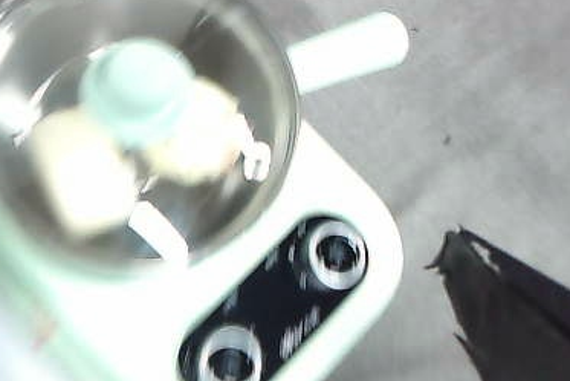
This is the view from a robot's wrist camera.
<question>is the gripper right of the lid seen at <129, 92>
(yes/no)</question>
<answer>yes</answer>
<question>Along the gripper's pointing direction, how far is the fingertip plane from the lid seen at <129, 92>?</question>
<answer>~0.162 m</answer>
